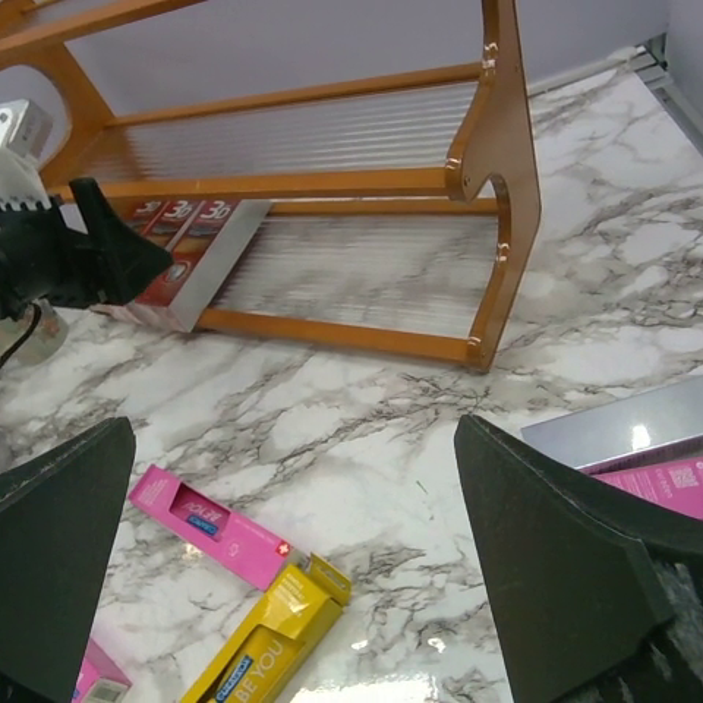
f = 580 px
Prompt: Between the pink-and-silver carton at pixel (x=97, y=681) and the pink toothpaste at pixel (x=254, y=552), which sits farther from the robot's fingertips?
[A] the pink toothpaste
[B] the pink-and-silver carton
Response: B

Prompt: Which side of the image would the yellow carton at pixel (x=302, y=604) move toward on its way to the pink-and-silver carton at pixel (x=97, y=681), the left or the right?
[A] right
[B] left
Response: B

